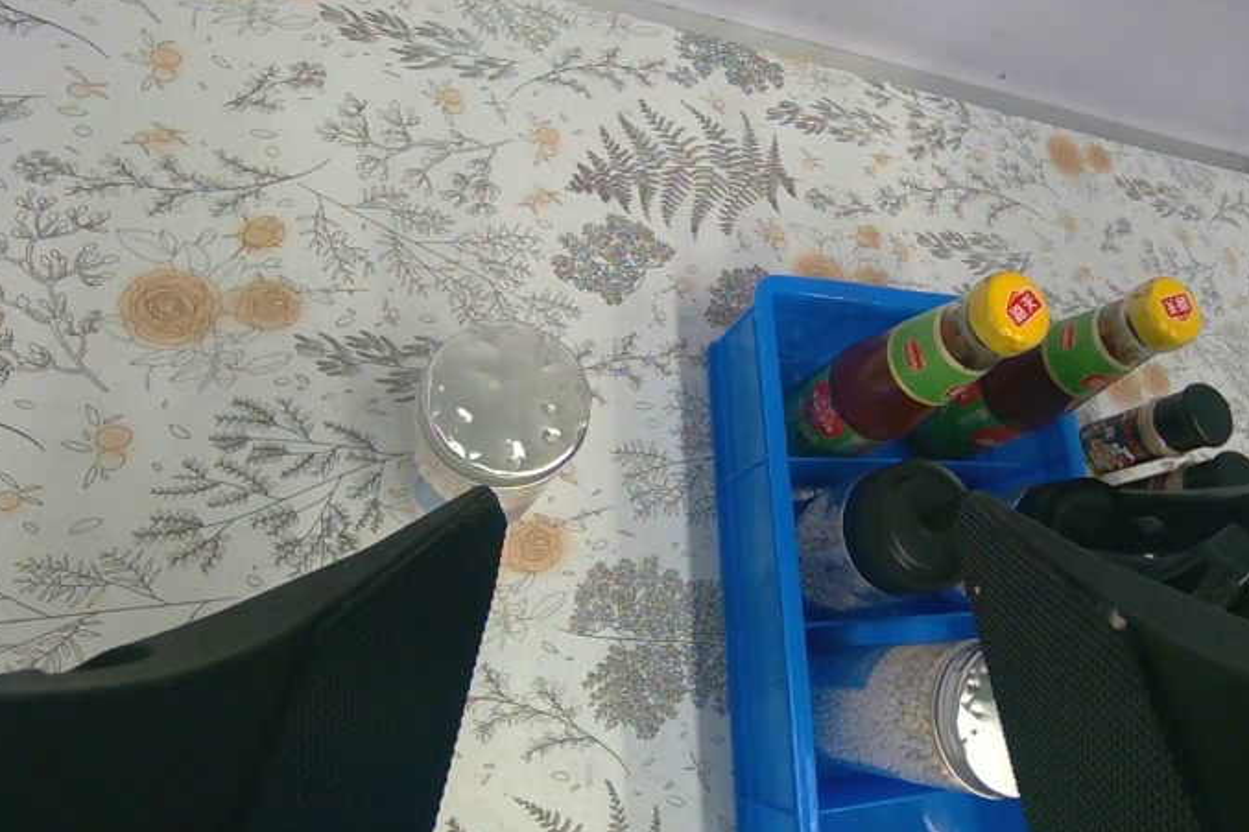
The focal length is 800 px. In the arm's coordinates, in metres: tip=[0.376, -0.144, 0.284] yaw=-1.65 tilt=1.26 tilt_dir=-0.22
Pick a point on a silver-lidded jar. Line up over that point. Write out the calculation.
Silver-lidded jar: at (502, 399)
Spot straight below the gripper: (514, 622)
Offset right in the image ~ -0.032 m
Offset up in the image ~ 0.060 m
Image right, in the arm's axes = (cos(yaw), sin(yaw)) = (cos(-1.65), sin(-1.65)) = (-0.079, -0.997)
Image up, in the arm's axes = (-sin(yaw), cos(yaw)) = (0.997, -0.079)
Move = offset right * image right + offset up * image up = -0.032 * (-0.079, -0.997) + 0.060 * (0.997, -0.079) = (0.062, 0.027) m
Goal = tip + move = (0.376, -0.144) + (0.062, 0.027) = (0.438, -0.117) m
Distance to move = sqrt(0.062**2 + 0.027**2) = 0.068 m
Lined up before the move (within 0.02 m)? 0.068 >= 0.02, so no
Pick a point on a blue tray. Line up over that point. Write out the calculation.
Blue tray: at (801, 796)
Spot straight below the gripper: (514, 622)
Offset right in the image ~ 0.113 m
Offset up in the image ~ -0.073 m
Image right, in the arm's axes = (cos(yaw), sin(yaw)) = (cos(-1.65), sin(-1.65)) = (-0.079, -0.997)
Image up, in the arm's axes = (-sin(yaw), cos(yaw)) = (0.997, -0.079)
Move = offset right * image right + offset up * image up = 0.113 * (-0.079, -0.997) + (-0.073) * (0.997, -0.079) = (-0.082, -0.107) m
Goal = tip + move = (0.376, -0.144) + (-0.082, -0.107) = (0.294, -0.251) m
Distance to move = sqrt((-0.082)**2 + (-0.107)**2) = 0.135 m
Lined up before the move (within 0.02 m)? 0.135 >= 0.02, so no
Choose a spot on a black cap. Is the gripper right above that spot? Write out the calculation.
Black cap: at (1192, 421)
Spot straight below the gripper: (514, 622)
Offset right in the image ~ 0.367 m
Offset up in the image ~ 0.121 m
Image right, in the arm's axes = (cos(yaw), sin(yaw)) = (cos(-1.65), sin(-1.65)) = (-0.079, -0.997)
Image up, in the arm's axes = (-sin(yaw), cos(yaw)) = (0.997, -0.079)
Move = offset right * image right + offset up * image up = 0.367 * (-0.079, -0.997) + 0.121 * (0.997, -0.079) = (0.092, -0.375) m
Goal = tip + move = (0.376, -0.144) + (0.092, -0.375) = (0.468, -0.519) m
Distance to move = sqrt(0.092**2 + (-0.375)**2) = 0.386 m
Lined up (within 0.02 m)? 0.386 >= 0.02, so no
